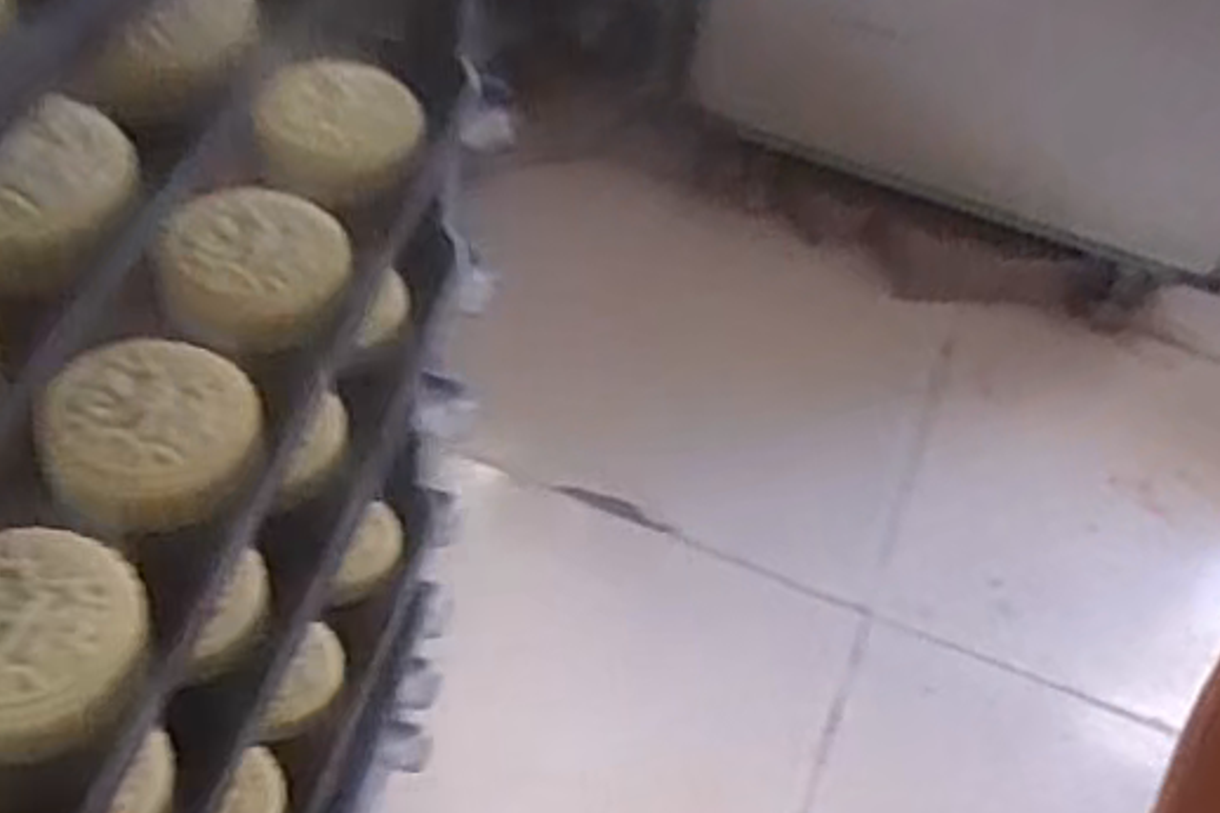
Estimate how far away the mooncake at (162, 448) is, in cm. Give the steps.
Edge pixels: (35, 436), (263, 436)
Physical size ≈ 7.8 cm
Apparent size = 263 − 35 = 228 px
Focal length ≈ 1370 px
Depth = focal length × physical size / apparent size = 1370 × 7.8 / 228 = 46.9 cm
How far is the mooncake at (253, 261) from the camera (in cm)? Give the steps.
Edge pixels: (154, 271), (352, 271)
Physical size ≈ 7.5 cm
Apparent size = 352 − 154 = 198 px
Depth = focal length × physical size / apparent size = 1370 × 7.5 / 198 = 51.9 cm
